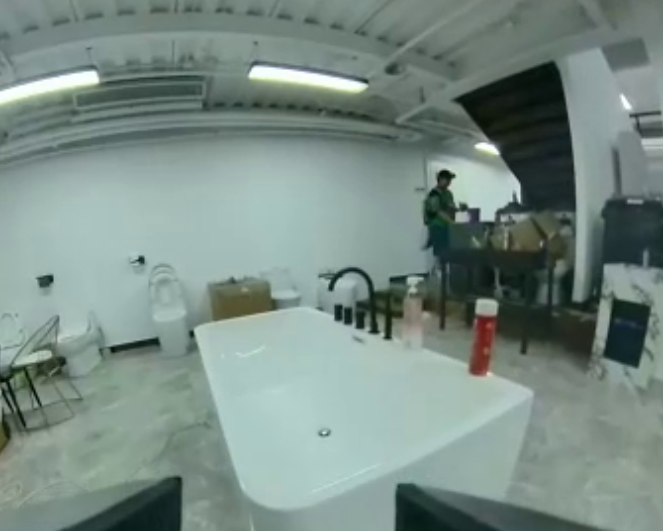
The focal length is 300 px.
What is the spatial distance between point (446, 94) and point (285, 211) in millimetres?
2418

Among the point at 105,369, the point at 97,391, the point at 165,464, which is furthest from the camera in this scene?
the point at 105,369

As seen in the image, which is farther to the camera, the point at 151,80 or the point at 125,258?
the point at 125,258

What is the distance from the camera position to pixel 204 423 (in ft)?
4.866

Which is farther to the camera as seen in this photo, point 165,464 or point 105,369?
point 105,369

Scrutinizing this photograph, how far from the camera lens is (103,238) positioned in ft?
9.449

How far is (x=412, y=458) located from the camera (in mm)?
466

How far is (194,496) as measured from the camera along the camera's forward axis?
907 millimetres

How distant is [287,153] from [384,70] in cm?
170.6

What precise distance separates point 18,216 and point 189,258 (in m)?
2.128

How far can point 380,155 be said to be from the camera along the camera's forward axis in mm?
4722

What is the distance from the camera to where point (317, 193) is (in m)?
4.184

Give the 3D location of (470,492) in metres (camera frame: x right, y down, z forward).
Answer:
(0.363, 0.526, 0.572)

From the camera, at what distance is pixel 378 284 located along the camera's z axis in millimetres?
4734

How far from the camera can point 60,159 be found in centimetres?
262.8

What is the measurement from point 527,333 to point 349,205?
288.5cm

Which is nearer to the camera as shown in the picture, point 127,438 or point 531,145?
point 127,438

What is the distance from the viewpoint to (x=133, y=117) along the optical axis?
8.825 ft

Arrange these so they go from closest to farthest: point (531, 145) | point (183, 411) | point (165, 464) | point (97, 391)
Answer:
point (165, 464) < point (183, 411) < point (97, 391) < point (531, 145)

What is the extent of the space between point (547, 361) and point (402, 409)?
221.1 centimetres

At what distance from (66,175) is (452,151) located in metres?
5.806

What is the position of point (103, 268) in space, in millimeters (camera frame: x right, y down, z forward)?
(-2584, -84, 2871)

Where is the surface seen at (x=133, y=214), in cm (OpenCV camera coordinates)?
(-223.7, -68.1, 304.8)
